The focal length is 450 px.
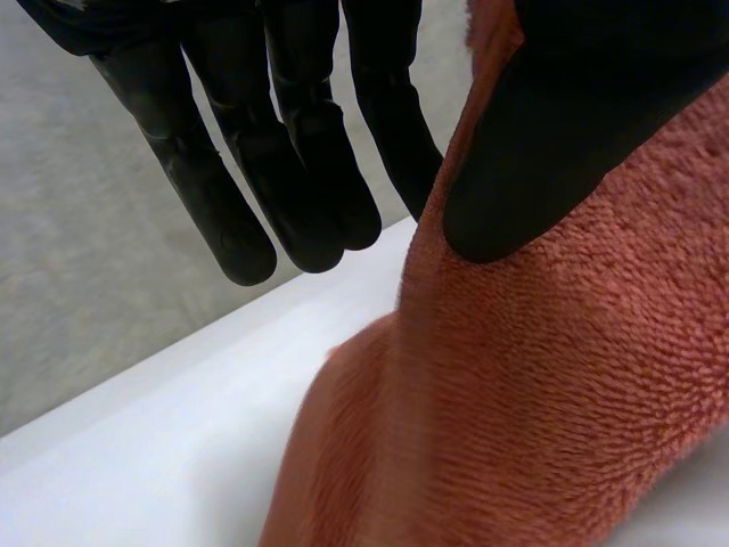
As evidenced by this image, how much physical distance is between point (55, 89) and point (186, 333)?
302mm

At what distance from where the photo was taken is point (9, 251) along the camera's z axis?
0.454m

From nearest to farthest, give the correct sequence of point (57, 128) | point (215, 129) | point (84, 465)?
point (84, 465) < point (57, 128) < point (215, 129)

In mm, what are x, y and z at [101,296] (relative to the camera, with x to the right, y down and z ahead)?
(-295, 22, 498)

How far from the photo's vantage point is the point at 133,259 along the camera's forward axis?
0.514m

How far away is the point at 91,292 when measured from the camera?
1.615 ft

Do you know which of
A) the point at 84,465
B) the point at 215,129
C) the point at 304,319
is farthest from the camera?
the point at 215,129

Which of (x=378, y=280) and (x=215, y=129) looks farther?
(x=215, y=129)

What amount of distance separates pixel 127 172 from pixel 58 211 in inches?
3.24

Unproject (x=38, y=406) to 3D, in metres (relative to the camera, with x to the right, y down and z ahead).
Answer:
(-0.344, 0.135, 0.465)

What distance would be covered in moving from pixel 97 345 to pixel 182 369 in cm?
17.3

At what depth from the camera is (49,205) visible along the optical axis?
472mm

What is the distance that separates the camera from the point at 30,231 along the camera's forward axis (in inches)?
18.24

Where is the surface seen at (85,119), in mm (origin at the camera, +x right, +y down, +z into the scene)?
(-310, -175, 491)

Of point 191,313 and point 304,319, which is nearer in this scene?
point 304,319

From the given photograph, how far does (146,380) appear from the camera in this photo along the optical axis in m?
0.414

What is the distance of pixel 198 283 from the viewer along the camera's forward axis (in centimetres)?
55.2

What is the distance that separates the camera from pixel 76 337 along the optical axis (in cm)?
48.4

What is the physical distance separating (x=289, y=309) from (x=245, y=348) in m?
0.077

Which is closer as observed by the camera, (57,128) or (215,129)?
(57,128)

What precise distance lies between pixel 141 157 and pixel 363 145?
31.2cm

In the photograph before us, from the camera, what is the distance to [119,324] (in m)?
0.506

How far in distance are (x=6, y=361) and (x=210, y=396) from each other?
1.013 feet
